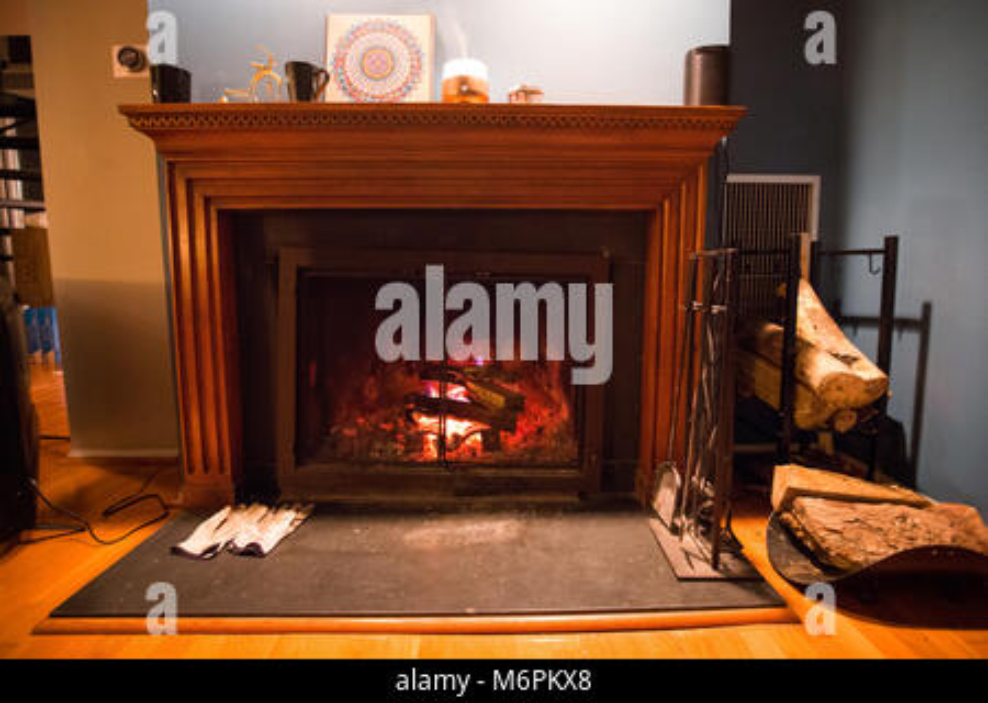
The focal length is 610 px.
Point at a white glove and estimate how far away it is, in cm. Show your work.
Location: (220, 530)
Opposite edges: (174, 552), (264, 506)
Size in the image = sqrt((264 - 174)^2 + (552 - 506)^2) = 101 px
Real size: about 23.8 cm
Distance from the camera = focal length * real size / size in the image = 610 * 23.8 / 101 = 143.7 cm
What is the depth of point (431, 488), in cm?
160.9
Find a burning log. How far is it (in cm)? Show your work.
Location: (462, 411)
Opposite edges: (407, 400), (517, 420)
Size in the image = sqrt((517 - 407)^2 + (420 - 400)^2) = 112 px
Real size: about 30.3 cm
Distance from the camera = focal length * real size / size in the image = 610 * 30.3 / 112 = 165.0 cm
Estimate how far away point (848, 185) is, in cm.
187.5
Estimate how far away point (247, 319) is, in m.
1.60
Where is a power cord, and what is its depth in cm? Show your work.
Location: (106, 512)
Opposite edges: (20, 541), (165, 504)
Size in the image = sqrt((165 - 20)^2 + (541 - 504)^2) = 150 px
Real size: about 37.1 cm
Distance from the camera = focal length * real size / size in the image = 610 * 37.1 / 150 = 150.9 cm
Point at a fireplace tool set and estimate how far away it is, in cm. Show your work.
Location: (703, 429)
Opposite edges: (699, 578), (712, 253)
Size in the image = sqrt((712 - 699)^2 + (578 - 253)^2) = 325 px
Real size: about 73.9 cm
Distance from the camera = focal length * real size / size in the image = 610 * 73.9 / 325 = 138.7 cm
